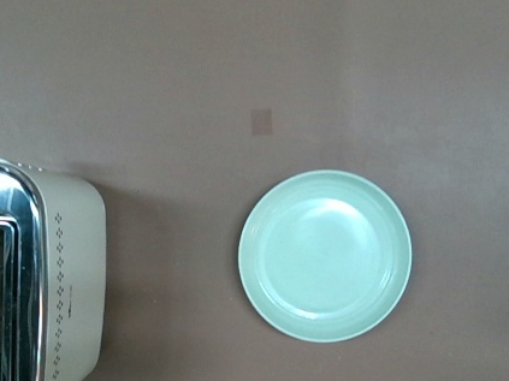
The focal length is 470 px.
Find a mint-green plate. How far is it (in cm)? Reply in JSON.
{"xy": [324, 259], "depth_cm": 55.1}
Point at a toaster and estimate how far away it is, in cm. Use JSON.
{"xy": [18, 230], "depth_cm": 38.3}
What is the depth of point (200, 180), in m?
0.554
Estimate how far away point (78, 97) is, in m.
0.549
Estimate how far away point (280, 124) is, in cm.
54.6
